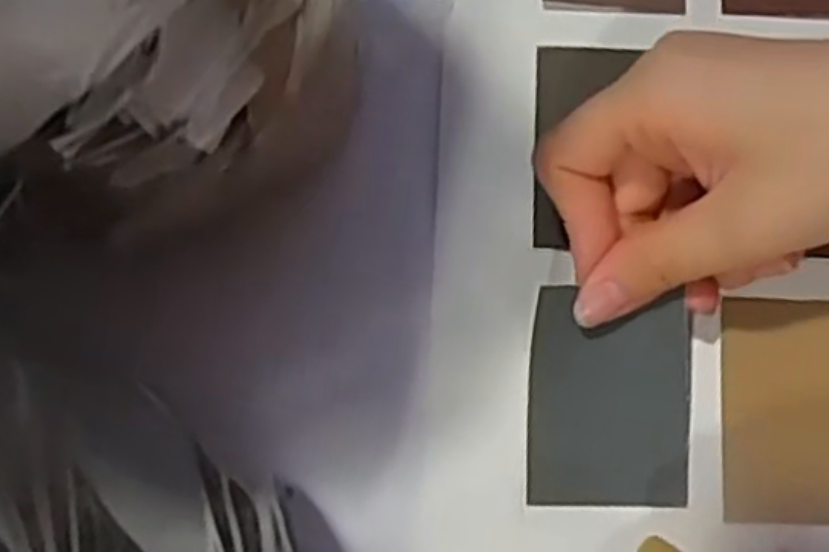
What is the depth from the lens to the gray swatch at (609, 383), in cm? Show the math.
Opposite edges: (568, 286), (568, 507)
Actual size across the line of sight ~ 6.6 cm
Apparent size = 507 - 286 = 221 px
Focal length ~ 960 px
Distance = focal length * actual size / apparent size = 960 * 6.6 / 221 = 28.7 cm
